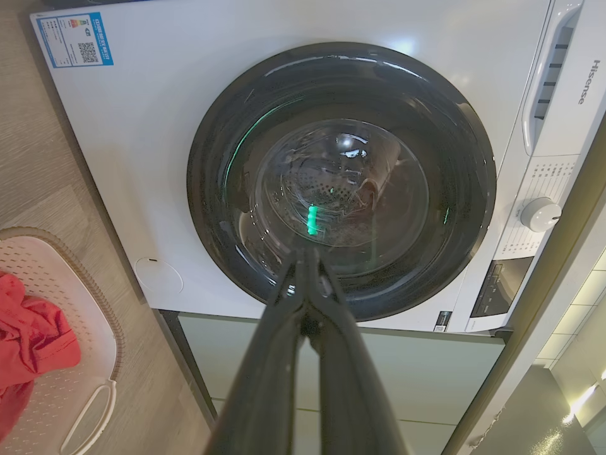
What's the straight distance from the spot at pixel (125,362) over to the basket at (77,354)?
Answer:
distance from the spot at pixel (125,362) to the basket at (77,354) is roughly 11.3 in
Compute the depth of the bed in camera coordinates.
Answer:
I can't spot any bed.
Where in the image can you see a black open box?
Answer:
I can't see the black open box here.
